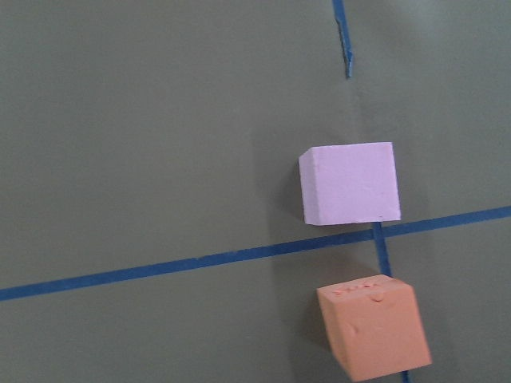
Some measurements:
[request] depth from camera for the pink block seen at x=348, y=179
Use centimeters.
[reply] 28.4 cm
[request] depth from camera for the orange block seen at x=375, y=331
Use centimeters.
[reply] 27.4 cm
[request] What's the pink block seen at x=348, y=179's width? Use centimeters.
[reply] 7.6 cm
